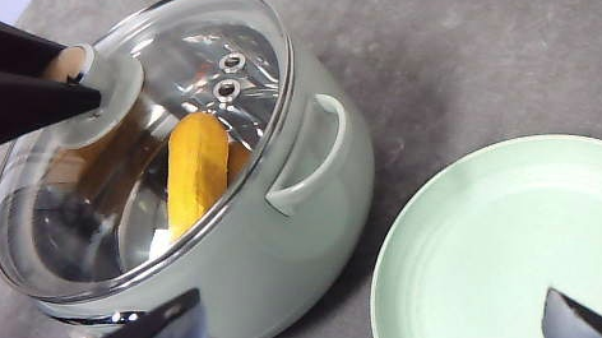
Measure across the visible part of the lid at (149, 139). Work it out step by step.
Real size ≈ 23.5 cm
Edges: (24, 292), (262, 2)
Size in the image = √((262 - 24)² + (292 - 2)²) = 375 px
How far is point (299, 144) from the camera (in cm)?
33.1
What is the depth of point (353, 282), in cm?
41.4
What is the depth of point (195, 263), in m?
0.313
